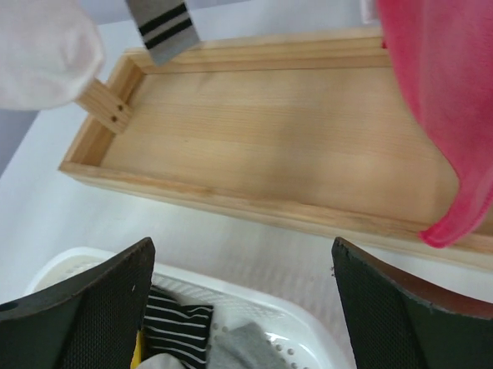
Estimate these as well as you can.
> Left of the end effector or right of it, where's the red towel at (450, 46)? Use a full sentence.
Horizontally, the red towel is offset from the gripper to the right.
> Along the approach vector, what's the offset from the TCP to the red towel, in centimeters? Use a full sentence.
The along-axis distance from the fingertips to the red towel works out to 11.2 cm.
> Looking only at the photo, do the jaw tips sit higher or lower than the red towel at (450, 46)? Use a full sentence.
In the photo, the jaw tips appear lower than the red towel at (450, 46).
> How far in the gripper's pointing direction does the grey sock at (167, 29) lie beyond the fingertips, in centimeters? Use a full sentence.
Ignoring sideways offset, the grey sock at (167, 29) is ahead of the fingertips along the gripper's axis by 36.3 cm.
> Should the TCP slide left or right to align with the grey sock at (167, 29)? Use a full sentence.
Measured against the claw, the grey sock at (167, 29) lies left.
